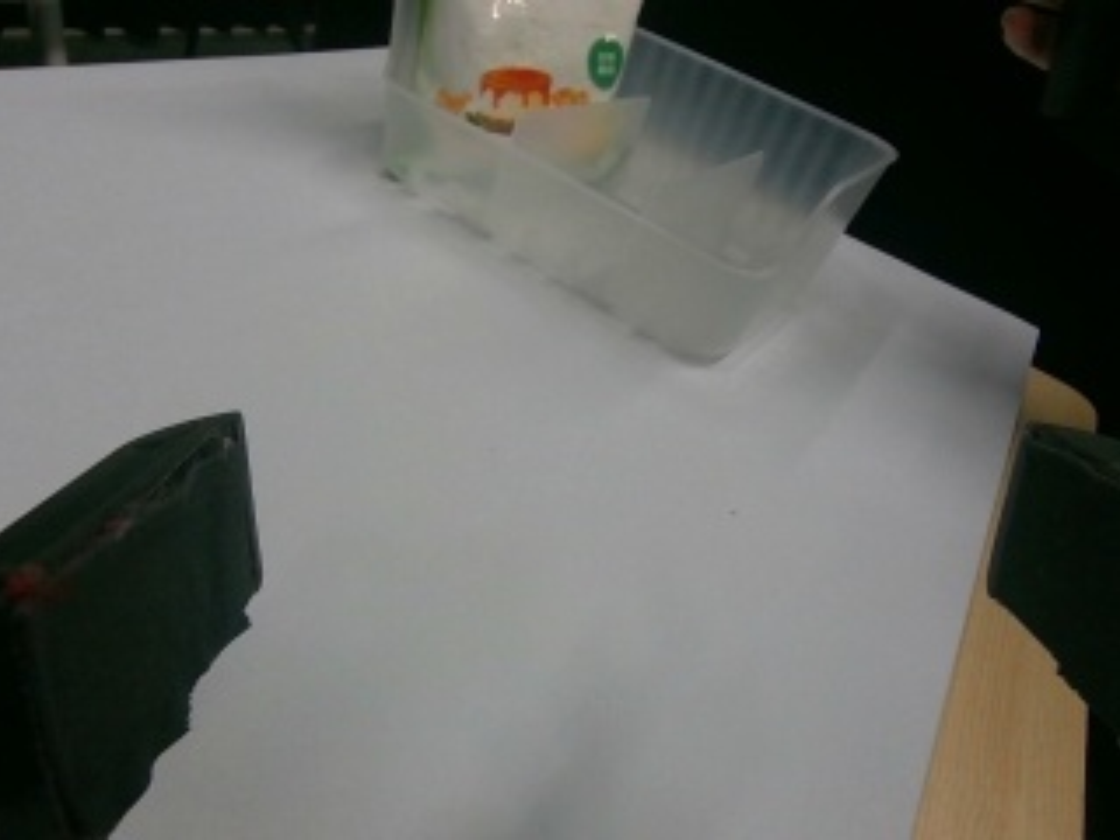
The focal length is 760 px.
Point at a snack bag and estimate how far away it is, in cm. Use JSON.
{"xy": [512, 57], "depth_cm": 38.5}
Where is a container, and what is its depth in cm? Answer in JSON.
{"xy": [673, 194], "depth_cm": 33.9}
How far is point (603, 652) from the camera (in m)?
0.210
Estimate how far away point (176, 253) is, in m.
0.301
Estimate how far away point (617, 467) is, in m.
0.274
